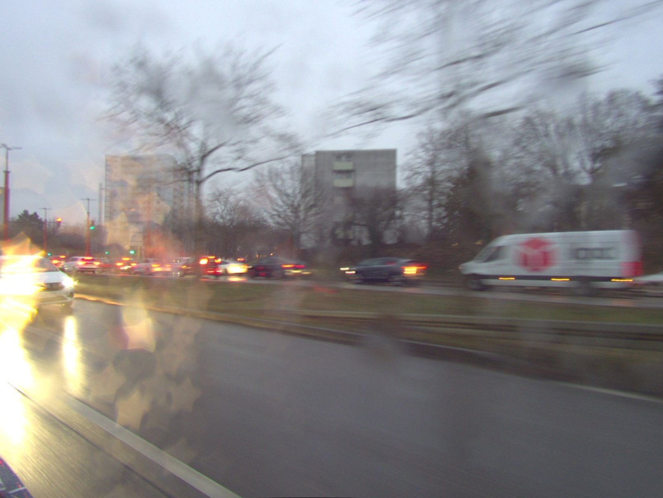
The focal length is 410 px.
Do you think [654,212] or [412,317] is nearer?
[412,317]

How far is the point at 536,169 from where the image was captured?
32823 millimetres

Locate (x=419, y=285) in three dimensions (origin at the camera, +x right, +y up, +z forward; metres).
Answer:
(4.85, -1.97, 23.17)

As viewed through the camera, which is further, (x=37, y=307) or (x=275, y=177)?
(x=275, y=177)

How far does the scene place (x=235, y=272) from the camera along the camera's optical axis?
3753cm

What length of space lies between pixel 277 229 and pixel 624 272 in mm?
36979

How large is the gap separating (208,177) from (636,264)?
58.2 feet

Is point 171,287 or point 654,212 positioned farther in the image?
point 654,212

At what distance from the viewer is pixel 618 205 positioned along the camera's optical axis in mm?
31700

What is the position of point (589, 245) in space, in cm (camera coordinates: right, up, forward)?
(1043, 17, 1730)

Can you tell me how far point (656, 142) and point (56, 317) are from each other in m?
34.8

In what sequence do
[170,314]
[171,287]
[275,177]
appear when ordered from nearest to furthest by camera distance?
[170,314], [171,287], [275,177]

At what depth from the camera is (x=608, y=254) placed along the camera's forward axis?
55.3 feet

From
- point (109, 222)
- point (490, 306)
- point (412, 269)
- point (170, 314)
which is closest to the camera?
point (170, 314)

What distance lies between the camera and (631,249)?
1642 centimetres

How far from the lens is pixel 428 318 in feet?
33.0

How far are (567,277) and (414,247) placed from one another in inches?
943

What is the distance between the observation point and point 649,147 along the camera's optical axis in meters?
26.1

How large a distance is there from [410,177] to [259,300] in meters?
40.8

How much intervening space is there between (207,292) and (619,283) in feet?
53.1

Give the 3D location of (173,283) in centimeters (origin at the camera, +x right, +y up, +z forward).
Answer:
(-799, -168, 2049)

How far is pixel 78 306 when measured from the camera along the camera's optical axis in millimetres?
11836

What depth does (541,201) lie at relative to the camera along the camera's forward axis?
34.0m
